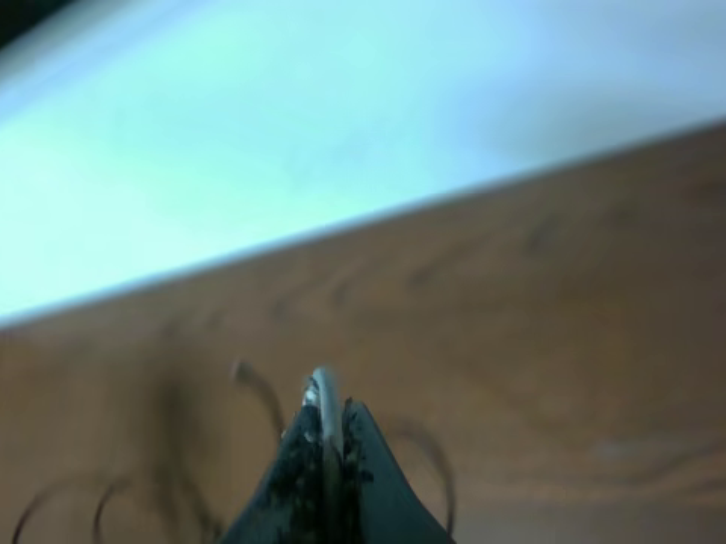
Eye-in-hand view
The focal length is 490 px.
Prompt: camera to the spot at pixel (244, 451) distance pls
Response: 59.8 cm

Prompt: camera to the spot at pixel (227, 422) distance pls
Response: 62.6 cm

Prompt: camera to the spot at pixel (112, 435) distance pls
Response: 69.7 cm

